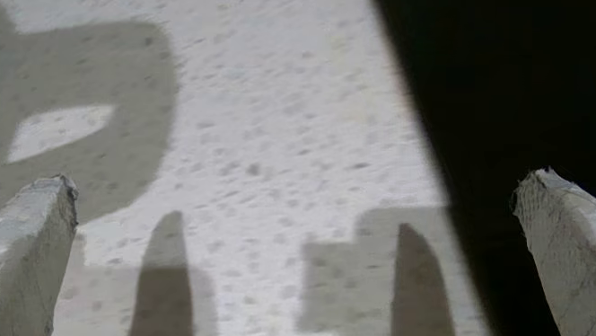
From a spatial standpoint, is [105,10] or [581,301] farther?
[105,10]

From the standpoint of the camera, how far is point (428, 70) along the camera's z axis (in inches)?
8.34

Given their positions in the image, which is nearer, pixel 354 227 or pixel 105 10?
pixel 354 227

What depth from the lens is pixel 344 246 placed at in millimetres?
181

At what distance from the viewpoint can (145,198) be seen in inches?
7.59

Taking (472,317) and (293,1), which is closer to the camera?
(472,317)

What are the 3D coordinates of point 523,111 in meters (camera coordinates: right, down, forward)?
(0.073, -0.018, 0.201)

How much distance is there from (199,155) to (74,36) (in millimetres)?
81

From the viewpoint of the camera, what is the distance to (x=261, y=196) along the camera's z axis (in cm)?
19.2

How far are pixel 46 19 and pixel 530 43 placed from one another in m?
0.187

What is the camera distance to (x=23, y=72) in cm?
22.5

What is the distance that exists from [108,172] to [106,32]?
65 millimetres

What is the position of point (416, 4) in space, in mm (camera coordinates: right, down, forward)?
(43, -60, 228)

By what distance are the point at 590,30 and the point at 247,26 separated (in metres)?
0.122

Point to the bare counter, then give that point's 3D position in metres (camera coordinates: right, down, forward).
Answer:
(245, 73), at (-0.020, -0.034, 0.218)

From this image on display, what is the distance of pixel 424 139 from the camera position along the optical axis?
200 mm

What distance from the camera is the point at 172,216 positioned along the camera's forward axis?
0.620 ft

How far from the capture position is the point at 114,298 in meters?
0.175
